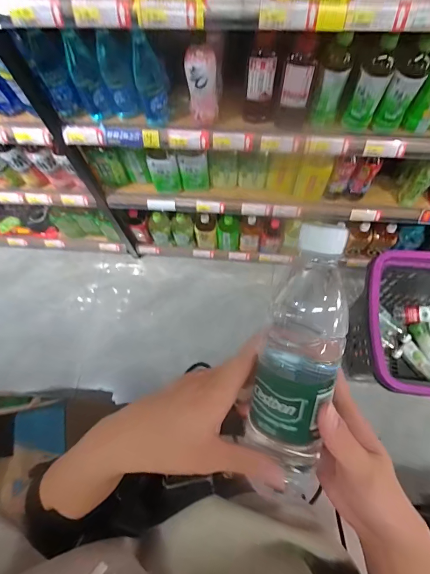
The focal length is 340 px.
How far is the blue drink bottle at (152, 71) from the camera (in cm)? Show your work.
Edge pixels: (135, 28), (164, 125)
True size ≈ 21.8 cm
Apparent size = sqrt((164 - 135)^2 + (125 - 28)^2) = 101 px
Depth = focal length * true size / apparent size = 340 * 21.8 / 101 = 73.4 cm
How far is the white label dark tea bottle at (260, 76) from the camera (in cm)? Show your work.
Edge pixels: (266, 31), (254, 122)
True size ≈ 19.9 cm
Apparent size = sqrt((266 - 254)^2 + (122 - 31)^2) = 92 px
Depth = focal length * true size / apparent size = 340 * 19.9 / 92 = 73.5 cm
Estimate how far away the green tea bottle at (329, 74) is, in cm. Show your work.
Edge pixels: (347, 32), (315, 126)
True size ≈ 20.7 cm
Apparent size = sqrt((347 - 315)^2 + (126 - 32)^2) = 99 px
Depth = focal length * true size / apparent size = 340 * 20.7 / 99 = 71.1 cm
